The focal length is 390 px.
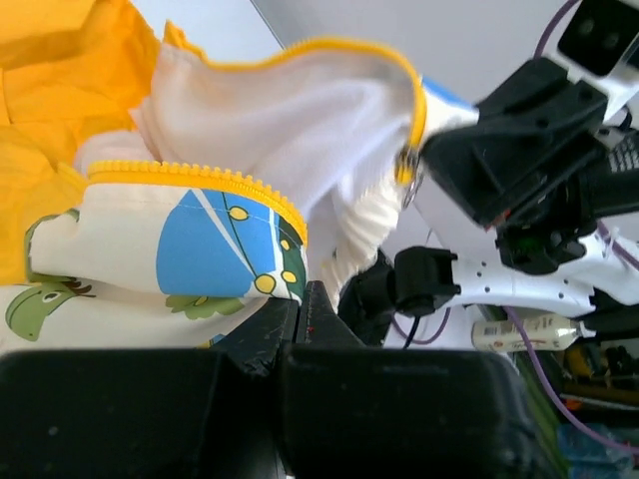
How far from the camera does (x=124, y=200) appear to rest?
0.393 ft

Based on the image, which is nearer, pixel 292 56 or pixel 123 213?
pixel 123 213

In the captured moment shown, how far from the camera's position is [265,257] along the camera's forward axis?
117mm

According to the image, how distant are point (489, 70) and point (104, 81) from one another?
0.546m

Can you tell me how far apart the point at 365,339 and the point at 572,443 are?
400.0 cm

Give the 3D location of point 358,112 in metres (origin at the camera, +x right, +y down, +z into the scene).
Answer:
(0.019, -0.063, 0.189)

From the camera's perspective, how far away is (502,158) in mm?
240

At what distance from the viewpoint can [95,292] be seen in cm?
12.1

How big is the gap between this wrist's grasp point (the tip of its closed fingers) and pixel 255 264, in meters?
0.038

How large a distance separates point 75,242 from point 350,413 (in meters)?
0.116

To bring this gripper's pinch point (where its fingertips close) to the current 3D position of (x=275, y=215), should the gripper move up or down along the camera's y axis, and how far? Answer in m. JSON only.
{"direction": "up", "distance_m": 0.026}

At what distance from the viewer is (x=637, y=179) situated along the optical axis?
28.0cm

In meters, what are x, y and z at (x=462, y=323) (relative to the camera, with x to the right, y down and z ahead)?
(0.310, 0.174, 0.846)

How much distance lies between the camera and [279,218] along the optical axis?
128mm

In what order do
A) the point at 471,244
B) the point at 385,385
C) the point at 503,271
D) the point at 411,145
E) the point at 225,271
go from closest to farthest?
the point at 385,385 < the point at 225,271 < the point at 411,145 < the point at 503,271 < the point at 471,244

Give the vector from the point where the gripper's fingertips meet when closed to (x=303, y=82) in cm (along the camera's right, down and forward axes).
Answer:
(-0.2, -9.9, 5.1)

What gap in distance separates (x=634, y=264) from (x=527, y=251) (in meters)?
0.164

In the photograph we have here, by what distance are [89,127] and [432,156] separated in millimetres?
330

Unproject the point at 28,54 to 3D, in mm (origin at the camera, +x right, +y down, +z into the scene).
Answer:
(-250, -163, 334)

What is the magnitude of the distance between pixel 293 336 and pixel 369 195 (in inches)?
4.47

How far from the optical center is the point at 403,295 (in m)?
0.509

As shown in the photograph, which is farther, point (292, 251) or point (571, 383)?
point (571, 383)

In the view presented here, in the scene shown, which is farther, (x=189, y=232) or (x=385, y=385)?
(x=189, y=232)

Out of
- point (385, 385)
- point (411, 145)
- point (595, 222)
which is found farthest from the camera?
point (595, 222)

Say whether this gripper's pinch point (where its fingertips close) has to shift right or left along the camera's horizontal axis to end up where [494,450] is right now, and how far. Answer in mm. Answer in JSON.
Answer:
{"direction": "right", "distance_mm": 19}

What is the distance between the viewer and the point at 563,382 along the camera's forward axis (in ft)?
13.239

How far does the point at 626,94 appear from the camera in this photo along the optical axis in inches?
9.70
